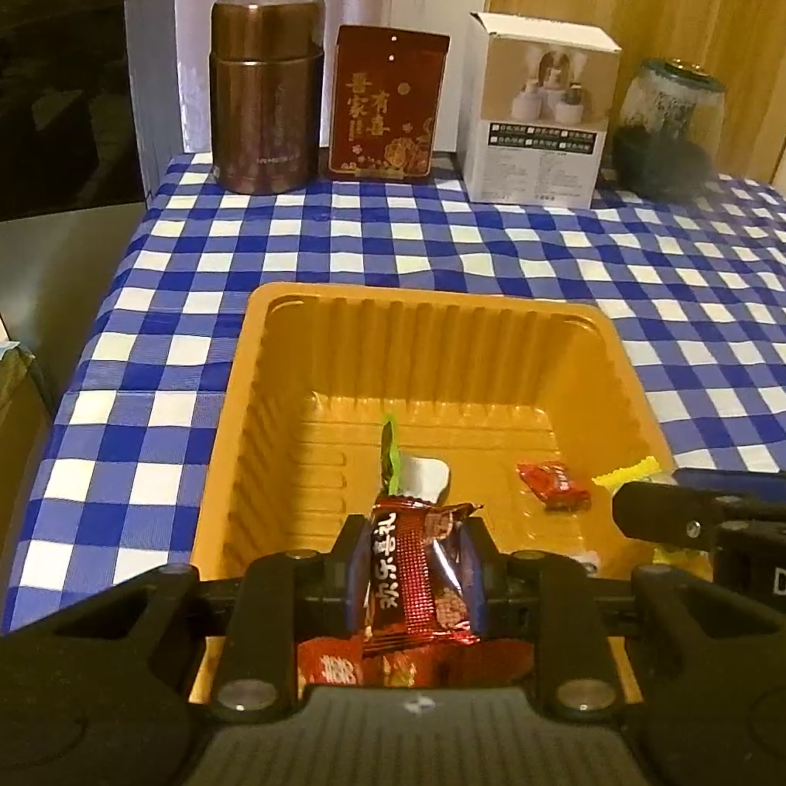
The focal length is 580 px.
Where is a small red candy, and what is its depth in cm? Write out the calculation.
Location: (554, 482)
Opposite edges: (530, 463), (579, 511)
Size in pixels = √((579 - 530)² + (511 - 463)²) = 69 px
Physical size ≈ 3.9 cm
Distance = focal length · physical size / size in pixels = 580 · 3.9 / 69 = 32.8 cm
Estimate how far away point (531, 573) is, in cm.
9.8
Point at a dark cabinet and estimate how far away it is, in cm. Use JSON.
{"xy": [46, 85], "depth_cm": 55.7}
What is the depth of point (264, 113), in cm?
49.4
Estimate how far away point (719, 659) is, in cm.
6.1
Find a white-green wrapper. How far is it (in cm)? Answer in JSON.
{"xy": [422, 476], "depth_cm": 31.3}
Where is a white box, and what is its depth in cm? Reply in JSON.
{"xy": [538, 112], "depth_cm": 50.8}
